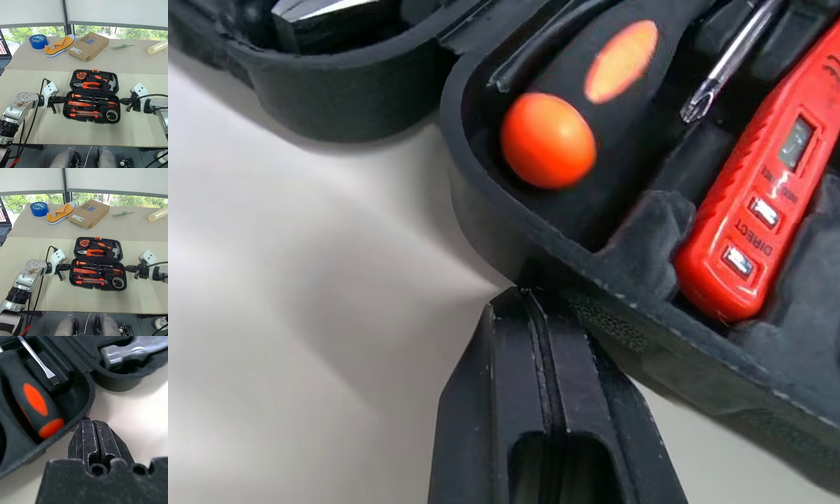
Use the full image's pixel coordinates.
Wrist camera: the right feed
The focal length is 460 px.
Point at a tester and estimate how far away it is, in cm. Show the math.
Pixel: (754, 221)
Edges: (738, 141), (819, 181)
Span in pixels = sqrt((819 - 738)^2 + (181 - 141)^2) = 90 px
Real span: about 2.0 cm
Distance = focal length * real span / span in pixels = 460 * 2.0 / 90 = 10.2 cm
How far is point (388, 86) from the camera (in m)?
0.096
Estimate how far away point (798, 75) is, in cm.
11.1
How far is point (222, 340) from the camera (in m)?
0.093
